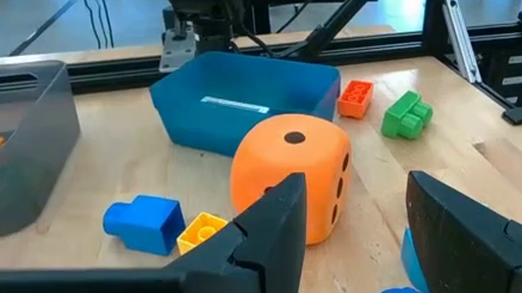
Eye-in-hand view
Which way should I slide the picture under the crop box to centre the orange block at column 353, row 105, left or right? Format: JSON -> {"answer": "left"}
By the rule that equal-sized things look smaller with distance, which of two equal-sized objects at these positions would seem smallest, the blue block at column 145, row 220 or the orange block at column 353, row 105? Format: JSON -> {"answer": "the orange block"}
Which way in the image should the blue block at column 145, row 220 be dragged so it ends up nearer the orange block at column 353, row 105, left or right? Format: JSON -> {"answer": "right"}
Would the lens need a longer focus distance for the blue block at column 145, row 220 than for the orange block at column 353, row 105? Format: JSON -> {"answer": "no"}
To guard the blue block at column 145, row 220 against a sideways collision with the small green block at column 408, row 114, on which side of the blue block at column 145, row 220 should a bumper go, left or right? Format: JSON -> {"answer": "right"}
